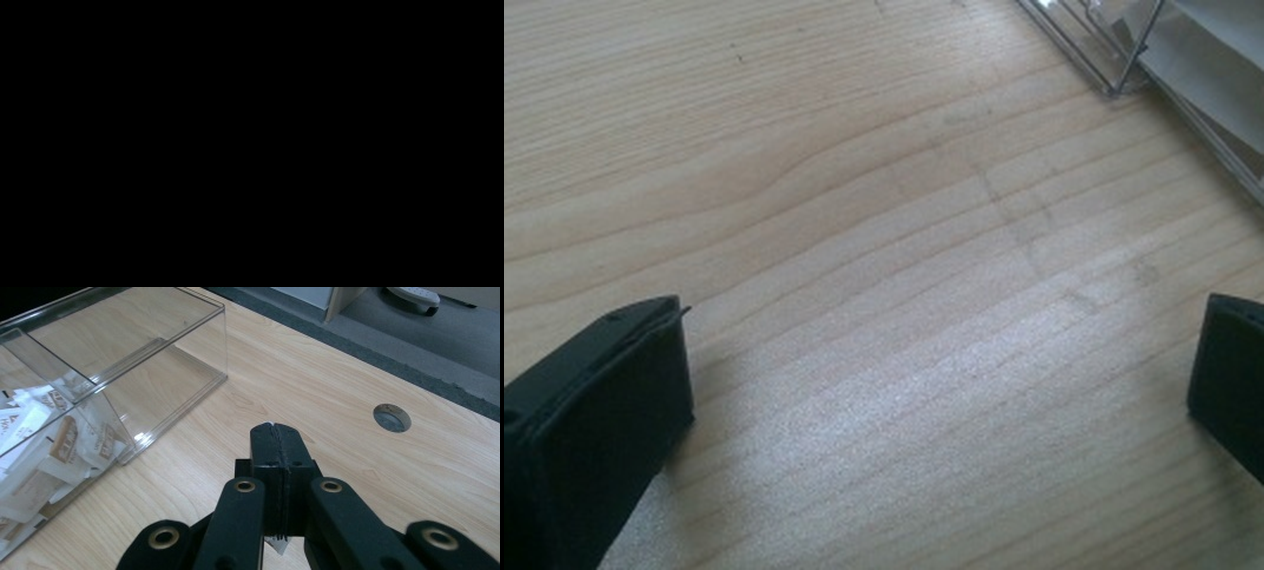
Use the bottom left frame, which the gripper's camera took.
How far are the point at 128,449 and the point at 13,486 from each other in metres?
0.10

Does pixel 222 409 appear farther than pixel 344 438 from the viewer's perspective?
Yes

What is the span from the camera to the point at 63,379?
227mm

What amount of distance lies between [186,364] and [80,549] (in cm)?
21.4

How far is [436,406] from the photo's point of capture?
0.36 m

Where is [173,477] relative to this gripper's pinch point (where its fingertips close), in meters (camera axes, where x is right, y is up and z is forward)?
(-0.095, -0.049, 0.175)

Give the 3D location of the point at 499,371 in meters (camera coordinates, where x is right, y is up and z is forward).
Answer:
(1.302, 0.297, 1.330)

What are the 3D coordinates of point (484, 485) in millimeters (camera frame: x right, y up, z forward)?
(269, -66, 291)

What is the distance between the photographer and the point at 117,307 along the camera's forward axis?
1.140 feet

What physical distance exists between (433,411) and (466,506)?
0.446 ft

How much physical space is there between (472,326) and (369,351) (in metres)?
0.76

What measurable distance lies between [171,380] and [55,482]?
14.8 cm

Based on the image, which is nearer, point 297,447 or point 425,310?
point 297,447

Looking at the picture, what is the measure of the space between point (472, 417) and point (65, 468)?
0.50 metres

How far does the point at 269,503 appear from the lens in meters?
0.08

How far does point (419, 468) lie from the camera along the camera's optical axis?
0.990ft

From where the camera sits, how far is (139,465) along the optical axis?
29.5cm

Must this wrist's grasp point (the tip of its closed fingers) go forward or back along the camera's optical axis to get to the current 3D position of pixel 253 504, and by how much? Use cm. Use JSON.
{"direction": "back", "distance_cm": 4.8}

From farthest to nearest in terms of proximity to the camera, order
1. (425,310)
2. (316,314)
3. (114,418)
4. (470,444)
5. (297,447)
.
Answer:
1. (425,310)
2. (316,314)
3. (470,444)
4. (114,418)
5. (297,447)

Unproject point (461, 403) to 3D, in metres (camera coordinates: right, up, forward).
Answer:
(0.998, 0.118, 1.196)

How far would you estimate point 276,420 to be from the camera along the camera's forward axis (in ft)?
1.11

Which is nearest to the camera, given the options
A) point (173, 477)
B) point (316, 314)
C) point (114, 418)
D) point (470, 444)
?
point (114, 418)

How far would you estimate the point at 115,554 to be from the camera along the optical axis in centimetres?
24.0

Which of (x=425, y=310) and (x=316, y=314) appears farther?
(x=425, y=310)

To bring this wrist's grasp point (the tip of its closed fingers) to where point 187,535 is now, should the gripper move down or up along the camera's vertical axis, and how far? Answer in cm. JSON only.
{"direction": "down", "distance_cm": 1.7}

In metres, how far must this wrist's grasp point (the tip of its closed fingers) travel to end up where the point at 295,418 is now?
0.23

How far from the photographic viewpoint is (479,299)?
1538 mm
